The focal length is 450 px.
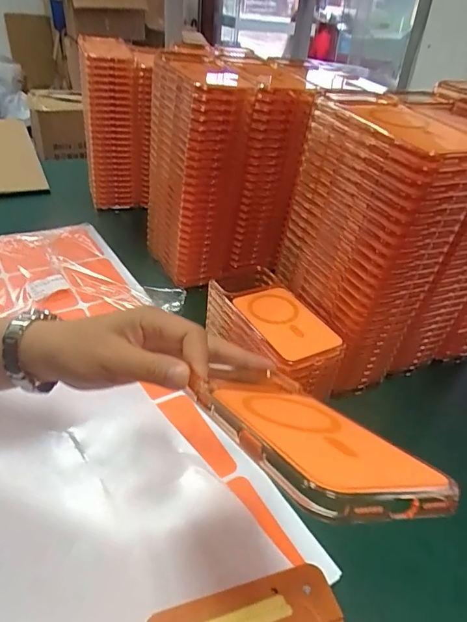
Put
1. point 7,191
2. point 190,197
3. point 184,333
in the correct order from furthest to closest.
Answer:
point 7,191
point 190,197
point 184,333

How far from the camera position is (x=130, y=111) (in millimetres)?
777

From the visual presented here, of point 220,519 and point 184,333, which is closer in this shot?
point 184,333

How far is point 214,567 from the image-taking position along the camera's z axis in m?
0.34

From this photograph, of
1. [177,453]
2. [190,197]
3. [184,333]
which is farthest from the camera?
[190,197]

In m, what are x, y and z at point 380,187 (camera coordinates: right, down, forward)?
(0.125, -0.105, 0.380)

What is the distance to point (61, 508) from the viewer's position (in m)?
0.38

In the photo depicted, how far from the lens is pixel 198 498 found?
389 mm

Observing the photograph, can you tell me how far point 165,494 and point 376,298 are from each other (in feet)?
0.86

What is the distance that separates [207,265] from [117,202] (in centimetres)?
32.3

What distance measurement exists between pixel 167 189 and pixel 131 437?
0.35 metres

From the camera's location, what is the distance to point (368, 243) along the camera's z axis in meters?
0.40

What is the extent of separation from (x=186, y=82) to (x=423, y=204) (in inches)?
12.03

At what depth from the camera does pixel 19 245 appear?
69.6cm

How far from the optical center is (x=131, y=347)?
0.29m

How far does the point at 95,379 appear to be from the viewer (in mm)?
294

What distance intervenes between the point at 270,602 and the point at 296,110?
20.66 inches

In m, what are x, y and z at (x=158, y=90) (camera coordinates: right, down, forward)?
(-0.098, -0.288, 0.582)

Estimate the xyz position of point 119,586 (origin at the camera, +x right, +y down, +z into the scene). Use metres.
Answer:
(-0.085, 0.205, 0.332)

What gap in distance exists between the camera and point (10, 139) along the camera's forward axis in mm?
920

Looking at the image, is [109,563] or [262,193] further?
[262,193]

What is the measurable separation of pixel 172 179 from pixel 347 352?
1.057ft
